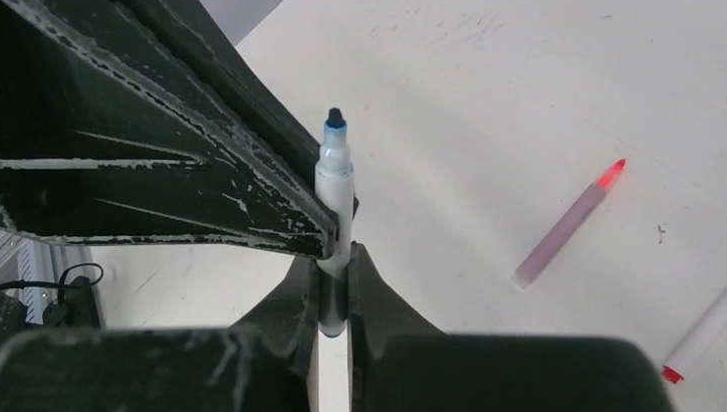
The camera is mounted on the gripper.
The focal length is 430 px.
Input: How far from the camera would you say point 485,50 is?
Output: Roughly 378mm
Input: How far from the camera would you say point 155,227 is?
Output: Roughly 106mm
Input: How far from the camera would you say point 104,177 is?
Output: Roughly 105mm
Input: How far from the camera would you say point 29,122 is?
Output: Roughly 96mm
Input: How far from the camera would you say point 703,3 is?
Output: Roughly 314mm
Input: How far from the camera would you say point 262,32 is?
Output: Roughly 541mm
